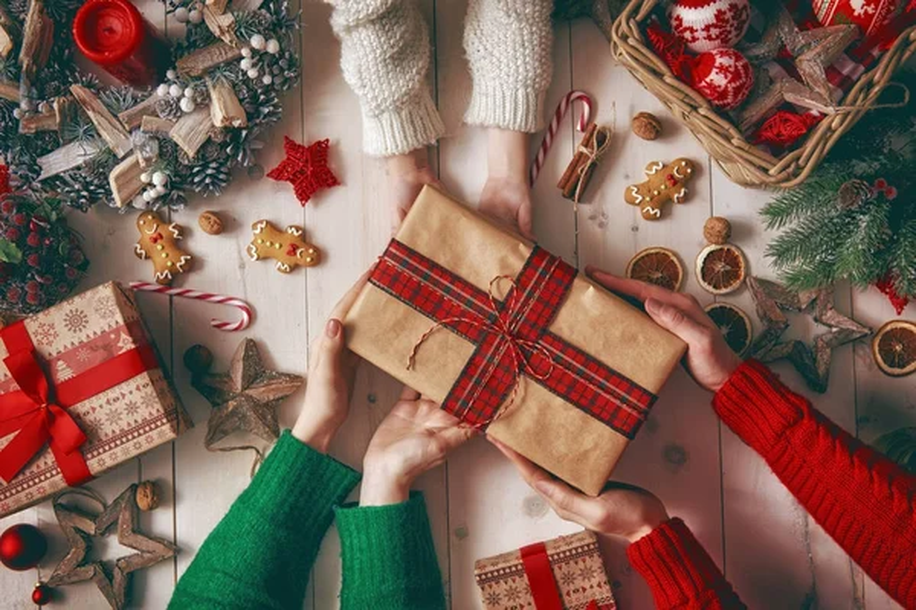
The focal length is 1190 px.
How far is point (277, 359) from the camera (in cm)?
133.1
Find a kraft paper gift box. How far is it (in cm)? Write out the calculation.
Pixel: (510, 340)
Opposite edges: (382, 258), (641, 423)
Apparent size = sqrt((641 - 382)^2 + (423 - 258)^2) = 307 px
True size ≈ 29.9 cm
Distance from the camera = focal length * true size / apparent size = 1190 * 29.9 / 307 = 115.9 cm
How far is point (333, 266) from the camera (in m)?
1.331
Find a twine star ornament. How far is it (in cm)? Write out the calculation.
Pixel: (245, 398)
Opposite edges: (220, 450), (260, 353)
Apparent size = sqrt((260 - 220)^2 + (450 - 353)^2) = 105 px
True size ≈ 11.6 cm
Distance from the camera = focal length * true size / apparent size = 1190 * 11.6 / 105 = 131.5 cm
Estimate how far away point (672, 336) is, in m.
1.161
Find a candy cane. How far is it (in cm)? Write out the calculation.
Pixel: (208, 299)
Opposite edges: (130, 282), (251, 319)
Apparent size = sqrt((251 - 130)^2 + (319 - 282)^2) = 127 px
True size ≈ 14.1 cm
Distance from the camera = focal length * true size / apparent size = 1190 * 14.1 / 127 = 132.1 cm
